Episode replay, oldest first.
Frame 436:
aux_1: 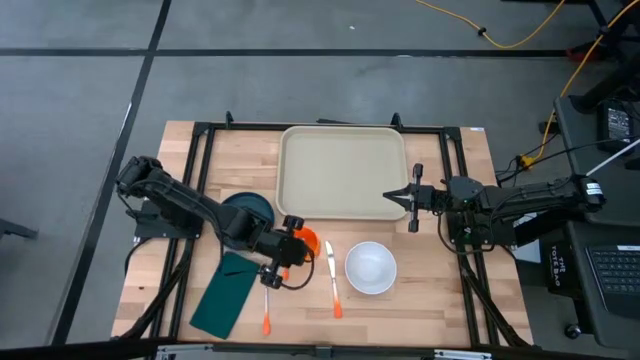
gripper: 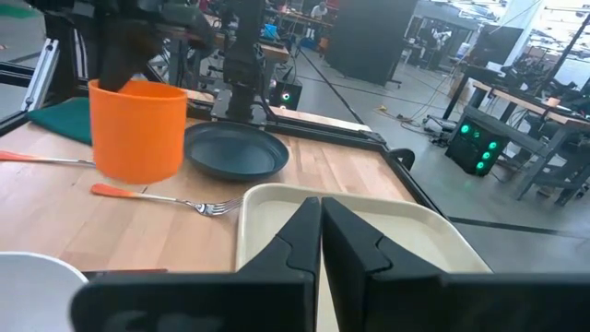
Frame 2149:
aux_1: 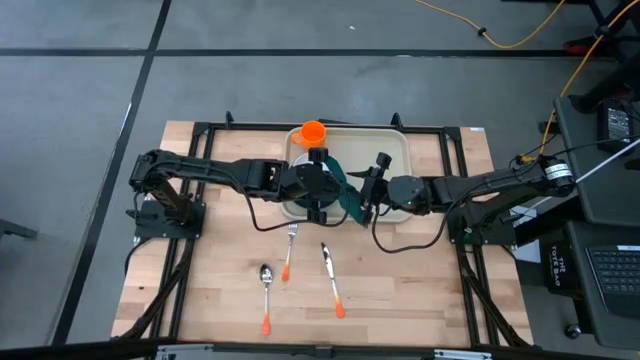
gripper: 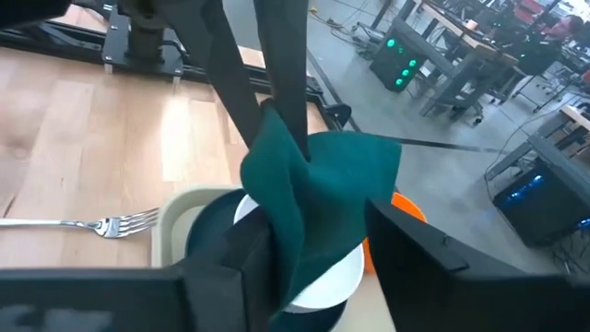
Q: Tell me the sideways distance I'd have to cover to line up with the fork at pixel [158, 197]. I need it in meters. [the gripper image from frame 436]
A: left 0.201
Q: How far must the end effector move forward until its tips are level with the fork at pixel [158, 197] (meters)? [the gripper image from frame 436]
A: 0.275
